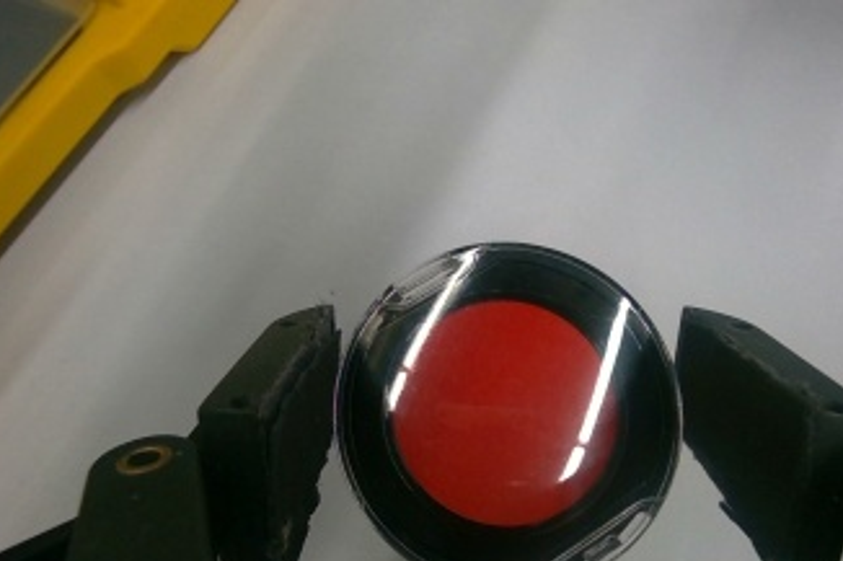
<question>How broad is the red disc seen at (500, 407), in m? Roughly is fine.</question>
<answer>0.03 m</answer>
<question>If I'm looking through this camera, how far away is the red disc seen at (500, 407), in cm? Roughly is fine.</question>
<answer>8 cm</answer>
